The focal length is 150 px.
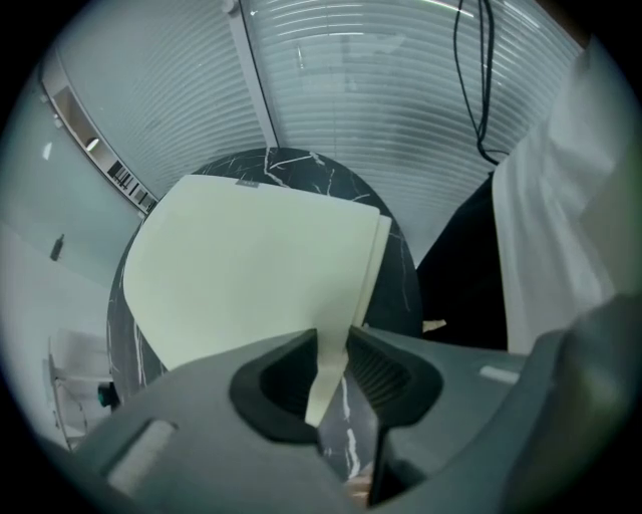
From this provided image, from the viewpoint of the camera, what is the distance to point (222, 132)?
0.339m

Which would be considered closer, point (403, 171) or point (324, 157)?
point (324, 157)

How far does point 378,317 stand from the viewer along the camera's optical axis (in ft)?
0.533

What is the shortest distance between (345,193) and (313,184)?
66 millimetres

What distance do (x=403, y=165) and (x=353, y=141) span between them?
164mm

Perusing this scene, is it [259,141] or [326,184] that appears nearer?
[326,184]

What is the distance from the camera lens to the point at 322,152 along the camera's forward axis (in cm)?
39.2

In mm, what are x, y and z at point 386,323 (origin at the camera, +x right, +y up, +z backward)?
(68, -78, -159)

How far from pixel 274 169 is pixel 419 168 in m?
0.409

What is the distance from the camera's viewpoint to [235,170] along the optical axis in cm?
33.4

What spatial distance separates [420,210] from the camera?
1.709 feet

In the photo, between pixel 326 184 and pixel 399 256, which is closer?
pixel 399 256

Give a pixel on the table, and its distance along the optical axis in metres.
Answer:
(401, 292), 0.170 metres

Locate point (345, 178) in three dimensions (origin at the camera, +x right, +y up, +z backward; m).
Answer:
(0.035, 0.147, -0.269)

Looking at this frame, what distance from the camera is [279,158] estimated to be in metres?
0.328

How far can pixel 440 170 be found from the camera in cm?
36.3

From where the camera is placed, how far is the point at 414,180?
0.418 metres

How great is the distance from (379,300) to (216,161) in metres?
0.602
